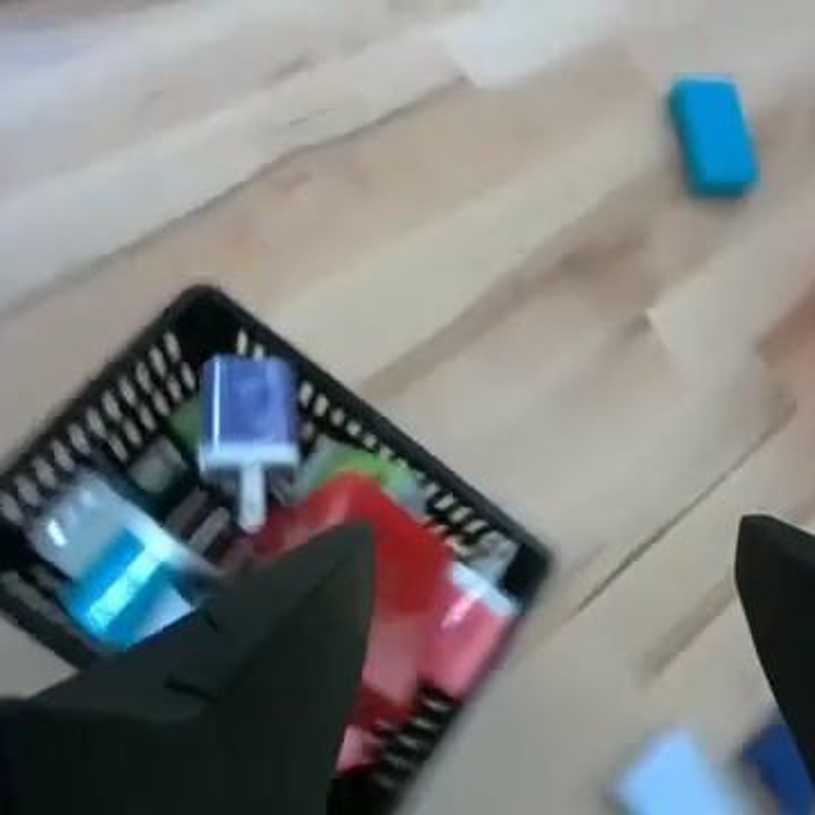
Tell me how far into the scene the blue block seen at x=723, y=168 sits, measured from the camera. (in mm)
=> 380 mm
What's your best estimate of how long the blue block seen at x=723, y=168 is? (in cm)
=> 6.6 cm
